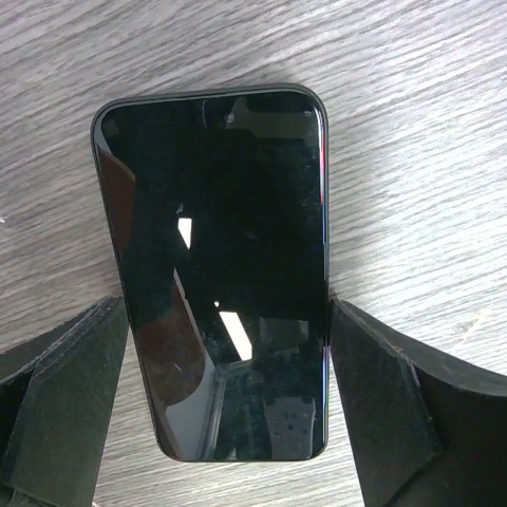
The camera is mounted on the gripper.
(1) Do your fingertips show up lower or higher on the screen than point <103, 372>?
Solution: Higher
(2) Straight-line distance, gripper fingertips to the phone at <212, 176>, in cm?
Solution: Approximately 5 cm
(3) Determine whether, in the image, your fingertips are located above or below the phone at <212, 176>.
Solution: Below
